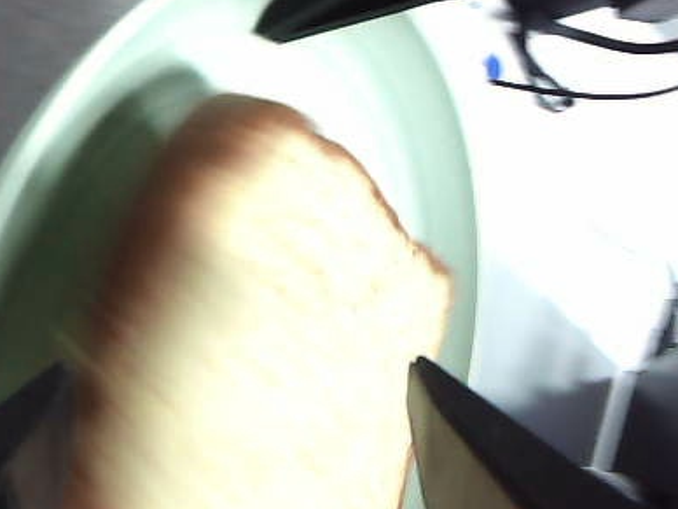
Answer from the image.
1. Is the gripper to the left of the plate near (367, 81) in the image?
yep
2. What's the along-axis gap between the gripper tips and the bread, in inches?
Looks like 1.1 in.
3. wrist view, how much up or down to line the jaws with the plate, in inches?
Jog 0.9 in up.
4. Would a 3 in advance of the TCP along its approach vector fall short of the plate?
yep
